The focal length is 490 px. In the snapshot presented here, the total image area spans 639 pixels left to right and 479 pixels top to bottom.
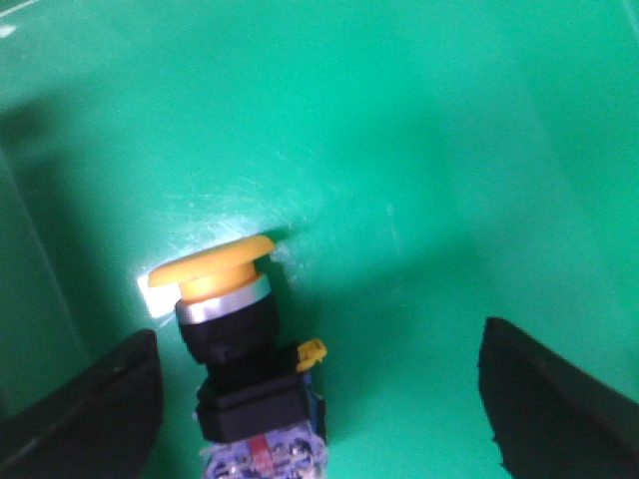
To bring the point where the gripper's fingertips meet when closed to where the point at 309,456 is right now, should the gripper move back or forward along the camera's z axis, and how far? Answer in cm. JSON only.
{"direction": "forward", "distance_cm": 2.9}

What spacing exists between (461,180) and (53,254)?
0.146m

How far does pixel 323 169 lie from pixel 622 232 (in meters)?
0.109

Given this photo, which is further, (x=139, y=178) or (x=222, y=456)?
(x=139, y=178)

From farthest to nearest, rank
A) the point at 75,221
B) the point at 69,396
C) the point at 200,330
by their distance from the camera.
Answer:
the point at 75,221 → the point at 200,330 → the point at 69,396

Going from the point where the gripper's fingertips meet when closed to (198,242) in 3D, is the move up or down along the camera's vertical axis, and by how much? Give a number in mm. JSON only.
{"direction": "up", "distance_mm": 27}

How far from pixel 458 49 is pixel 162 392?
14.7 cm

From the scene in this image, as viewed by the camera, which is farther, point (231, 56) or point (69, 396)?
point (231, 56)

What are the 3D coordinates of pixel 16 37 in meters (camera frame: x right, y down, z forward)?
(-0.105, -0.067, 0.173)

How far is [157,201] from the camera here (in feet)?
0.573

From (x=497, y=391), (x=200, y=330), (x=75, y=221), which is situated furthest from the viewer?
(x=75, y=221)

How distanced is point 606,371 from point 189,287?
14.8 cm

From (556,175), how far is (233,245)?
117mm

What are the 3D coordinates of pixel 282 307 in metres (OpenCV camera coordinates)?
(-0.012, 0.028, 0.174)

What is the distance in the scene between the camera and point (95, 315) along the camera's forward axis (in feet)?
0.563

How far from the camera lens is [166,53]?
17.6 centimetres

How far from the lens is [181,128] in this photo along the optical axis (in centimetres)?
17.5

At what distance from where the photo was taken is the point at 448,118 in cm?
17.6

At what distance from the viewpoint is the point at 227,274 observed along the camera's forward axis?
0.143 meters

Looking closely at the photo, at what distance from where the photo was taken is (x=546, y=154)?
0.176 m

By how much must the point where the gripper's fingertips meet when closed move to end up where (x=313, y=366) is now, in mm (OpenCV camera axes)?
(-4, 17, 57)

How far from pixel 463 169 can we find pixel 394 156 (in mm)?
25

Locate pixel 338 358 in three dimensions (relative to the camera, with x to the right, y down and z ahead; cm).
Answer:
(0.8, 4.6, 17.4)

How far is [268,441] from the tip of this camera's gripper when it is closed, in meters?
0.043

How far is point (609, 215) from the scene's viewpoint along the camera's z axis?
0.579 ft

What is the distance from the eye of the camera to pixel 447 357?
0.175 meters

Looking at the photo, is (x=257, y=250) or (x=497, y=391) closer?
(x=497, y=391)
